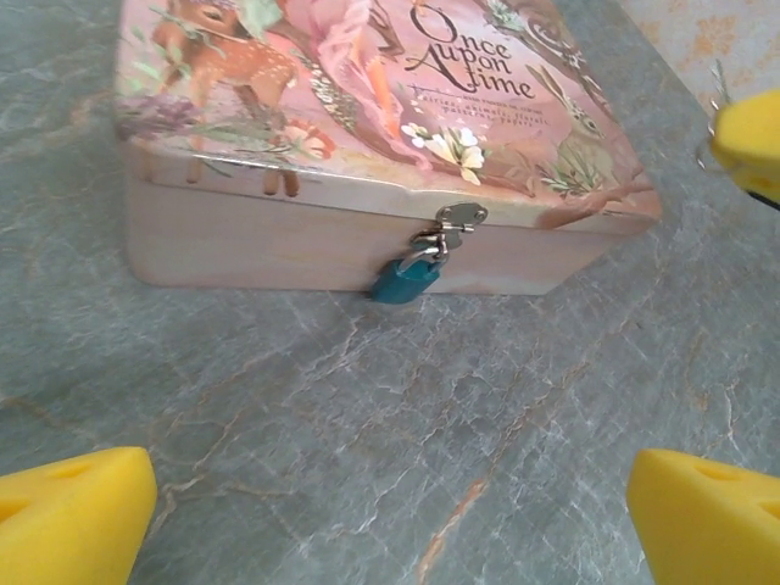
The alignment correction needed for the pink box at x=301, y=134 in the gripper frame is 3.1 cm left and 5.0 cm up.
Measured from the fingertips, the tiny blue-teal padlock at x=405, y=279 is 13.0 cm away.
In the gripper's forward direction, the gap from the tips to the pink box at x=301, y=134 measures 10.0 cm.
